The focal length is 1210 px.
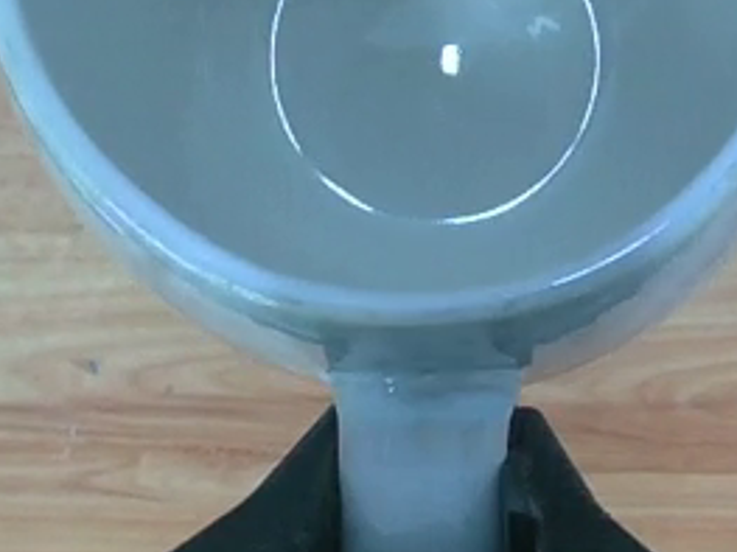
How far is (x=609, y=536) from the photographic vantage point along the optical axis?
0.324 ft

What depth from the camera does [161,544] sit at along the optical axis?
238mm

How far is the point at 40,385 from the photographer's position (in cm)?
22.7

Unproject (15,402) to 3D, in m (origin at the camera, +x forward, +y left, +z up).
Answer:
(0.228, 0.064, -0.023)

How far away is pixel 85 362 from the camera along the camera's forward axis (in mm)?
225

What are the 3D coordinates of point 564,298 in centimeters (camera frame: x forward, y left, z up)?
(11.0, -1.8, -0.2)

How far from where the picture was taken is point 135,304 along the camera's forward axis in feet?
0.723

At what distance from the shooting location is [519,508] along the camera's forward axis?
0.106 meters

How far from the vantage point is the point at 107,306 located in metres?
0.221

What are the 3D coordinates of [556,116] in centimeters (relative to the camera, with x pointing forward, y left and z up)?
(16.4, -2.6, 2.2)

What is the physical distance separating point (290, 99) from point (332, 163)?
10 millimetres

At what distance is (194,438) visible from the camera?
229 mm

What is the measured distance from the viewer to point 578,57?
0.528 ft
